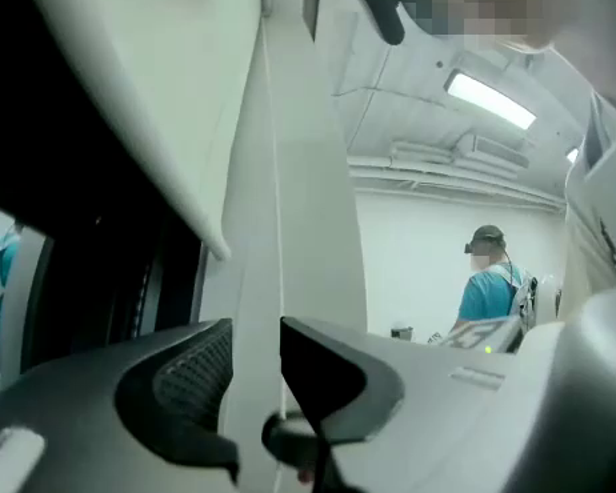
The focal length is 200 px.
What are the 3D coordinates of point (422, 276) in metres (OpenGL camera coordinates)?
(1.266, -0.344, -2.198)

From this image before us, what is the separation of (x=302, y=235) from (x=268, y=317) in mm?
126

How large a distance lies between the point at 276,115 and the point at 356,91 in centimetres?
154.6

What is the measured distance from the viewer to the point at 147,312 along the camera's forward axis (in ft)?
0.553

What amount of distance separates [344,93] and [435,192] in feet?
5.754

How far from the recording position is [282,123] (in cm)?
36.5

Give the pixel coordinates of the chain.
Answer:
[278, 259]

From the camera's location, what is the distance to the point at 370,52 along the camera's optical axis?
1.100m

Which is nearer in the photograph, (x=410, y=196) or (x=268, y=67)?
(x=268, y=67)

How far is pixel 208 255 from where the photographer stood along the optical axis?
10.46 inches

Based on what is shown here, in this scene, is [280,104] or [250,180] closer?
[250,180]

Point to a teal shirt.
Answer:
[491, 283]

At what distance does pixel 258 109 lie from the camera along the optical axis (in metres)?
0.369

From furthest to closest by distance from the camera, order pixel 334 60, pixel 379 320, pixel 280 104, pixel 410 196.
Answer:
1. pixel 410 196
2. pixel 379 320
3. pixel 334 60
4. pixel 280 104

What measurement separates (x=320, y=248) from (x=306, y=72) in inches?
19.45

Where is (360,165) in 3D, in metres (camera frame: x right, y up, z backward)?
(0.527, 0.758, -1.863)

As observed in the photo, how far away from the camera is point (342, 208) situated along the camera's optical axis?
32.1cm

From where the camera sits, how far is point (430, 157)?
2.014 metres

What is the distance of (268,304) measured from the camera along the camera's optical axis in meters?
0.262
